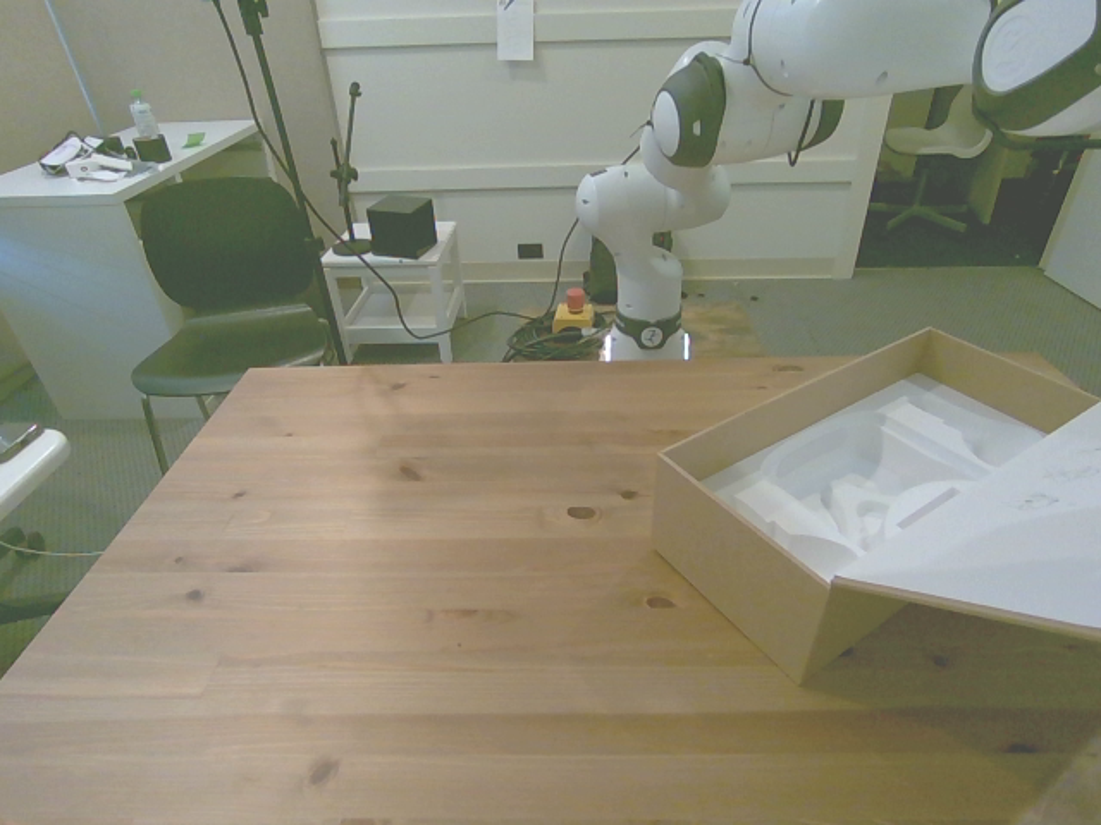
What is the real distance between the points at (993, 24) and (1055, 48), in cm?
5.1
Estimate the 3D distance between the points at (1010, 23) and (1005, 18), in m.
0.006
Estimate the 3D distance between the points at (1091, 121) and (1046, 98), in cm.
4.3
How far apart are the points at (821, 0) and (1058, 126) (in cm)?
24.2
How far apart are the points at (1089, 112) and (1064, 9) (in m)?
0.064
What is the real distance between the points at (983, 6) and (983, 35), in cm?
16.4
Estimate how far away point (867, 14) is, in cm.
54.5
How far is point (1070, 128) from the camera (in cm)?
40.8
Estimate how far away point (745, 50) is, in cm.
66.4
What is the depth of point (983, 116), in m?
0.431
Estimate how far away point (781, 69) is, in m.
0.612
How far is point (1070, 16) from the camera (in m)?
0.359
